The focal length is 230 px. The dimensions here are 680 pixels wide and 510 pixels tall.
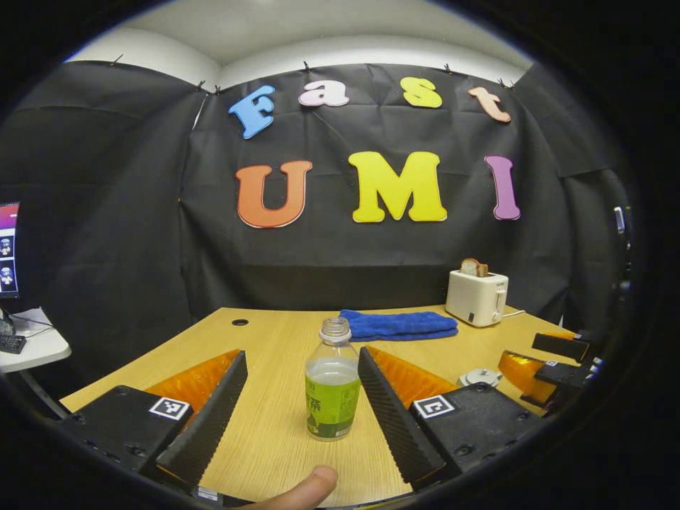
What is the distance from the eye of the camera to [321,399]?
0.170 metres

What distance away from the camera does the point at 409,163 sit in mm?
715

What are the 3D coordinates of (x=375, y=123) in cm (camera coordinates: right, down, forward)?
(15.1, -54.0, 69.6)

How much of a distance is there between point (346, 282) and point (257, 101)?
95.2 cm

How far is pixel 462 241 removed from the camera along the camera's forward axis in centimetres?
74.3

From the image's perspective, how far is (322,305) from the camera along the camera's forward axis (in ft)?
2.456

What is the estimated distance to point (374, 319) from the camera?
0.553 m

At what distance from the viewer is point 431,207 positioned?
2.391 ft

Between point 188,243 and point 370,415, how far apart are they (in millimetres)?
839

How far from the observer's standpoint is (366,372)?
0.404 feet

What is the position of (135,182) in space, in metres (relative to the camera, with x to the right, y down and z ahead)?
(-0.670, -0.294, 0.492)

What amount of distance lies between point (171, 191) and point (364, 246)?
75.0 cm

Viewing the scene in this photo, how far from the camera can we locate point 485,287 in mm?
523

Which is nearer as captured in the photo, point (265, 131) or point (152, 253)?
point (152, 253)

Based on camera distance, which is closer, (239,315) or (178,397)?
(178,397)

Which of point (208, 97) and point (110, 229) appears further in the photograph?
point (208, 97)

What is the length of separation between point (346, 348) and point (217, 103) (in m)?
1.224
